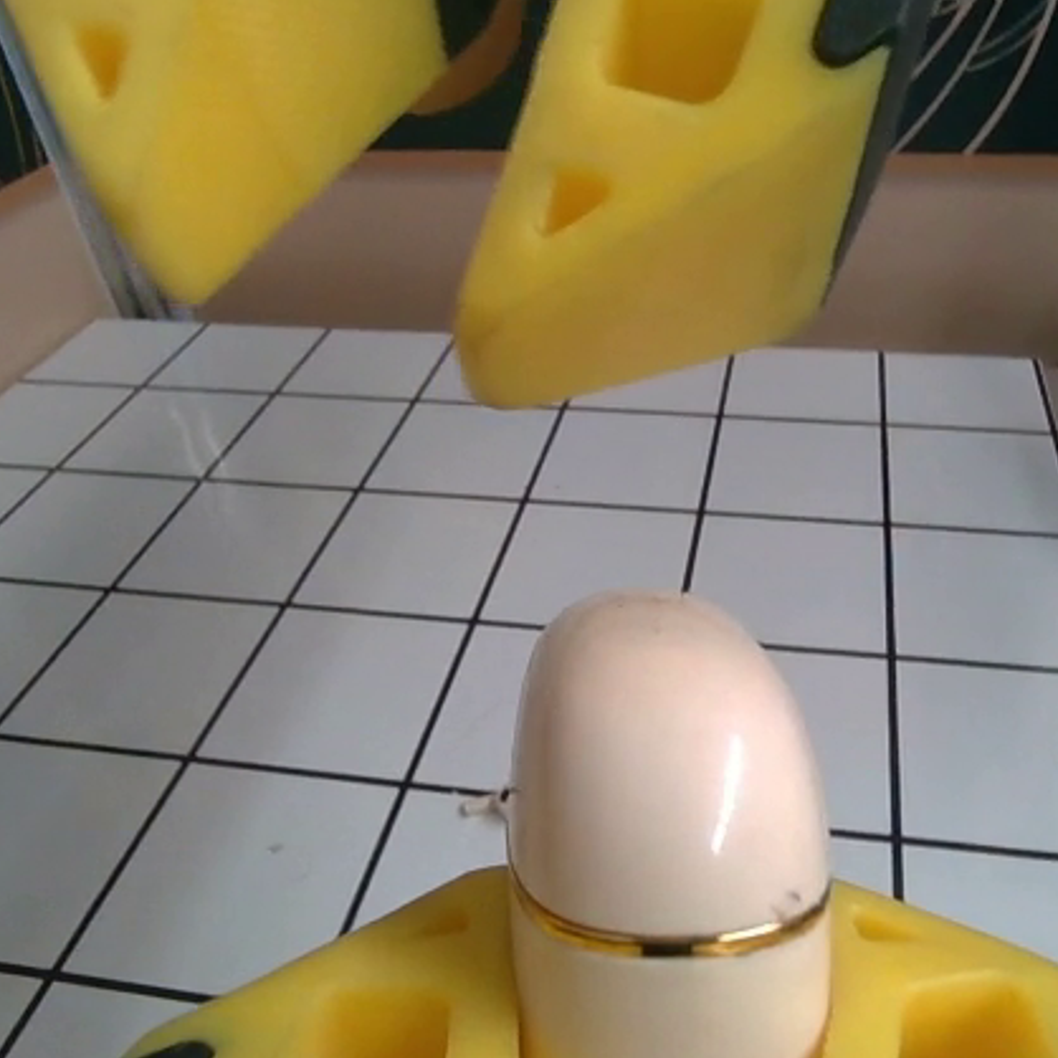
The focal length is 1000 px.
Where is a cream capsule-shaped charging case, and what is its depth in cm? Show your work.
Location: (669, 826)
Opposite edges: (515, 883), (828, 883)
Apparent size = 828 - 515 = 313 px
Physical size ≈ 2.1 cm
Distance from the camera = focal length · physical size / apparent size = 1000 · 2.1 / 313 = 6.7 cm
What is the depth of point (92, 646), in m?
0.49
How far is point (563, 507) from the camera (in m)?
0.56
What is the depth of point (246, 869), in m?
0.39
